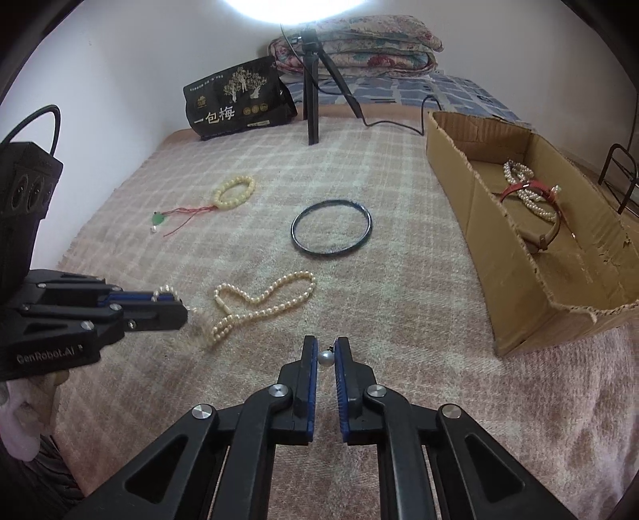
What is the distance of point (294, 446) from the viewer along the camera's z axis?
4.49 inches

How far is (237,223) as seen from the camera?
0.766 ft

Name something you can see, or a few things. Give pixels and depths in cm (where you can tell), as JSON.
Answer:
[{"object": "yellow bead bracelet", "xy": [235, 192]}, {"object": "tripod", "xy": [314, 80], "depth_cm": 28.4}, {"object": "cream pearl necklace", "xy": [272, 298]}, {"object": "dark bangle", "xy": [332, 227]}, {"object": "open cardboard box", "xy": [531, 244], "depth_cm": 14.8}, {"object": "black printed bag", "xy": [236, 102], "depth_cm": 37.7}]

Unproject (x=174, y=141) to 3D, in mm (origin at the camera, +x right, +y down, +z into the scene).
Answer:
(-396, -367, 502)

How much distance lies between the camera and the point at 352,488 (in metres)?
0.094

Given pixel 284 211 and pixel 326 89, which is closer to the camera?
pixel 284 211

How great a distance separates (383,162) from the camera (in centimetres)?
26.4

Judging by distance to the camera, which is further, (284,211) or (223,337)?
(284,211)

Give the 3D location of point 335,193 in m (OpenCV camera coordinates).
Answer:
(0.014, -0.084, 0.236)

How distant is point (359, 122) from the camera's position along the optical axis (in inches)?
14.12

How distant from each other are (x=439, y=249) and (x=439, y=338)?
73 mm

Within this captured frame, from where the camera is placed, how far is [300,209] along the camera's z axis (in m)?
0.230

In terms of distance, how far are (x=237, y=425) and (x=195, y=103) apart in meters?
0.591

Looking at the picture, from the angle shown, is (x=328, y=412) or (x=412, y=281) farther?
(x=412, y=281)

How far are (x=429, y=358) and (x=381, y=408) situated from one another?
7.6 centimetres

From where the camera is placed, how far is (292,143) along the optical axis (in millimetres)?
337

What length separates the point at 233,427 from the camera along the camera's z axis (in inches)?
2.49

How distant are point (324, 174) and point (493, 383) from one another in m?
0.255
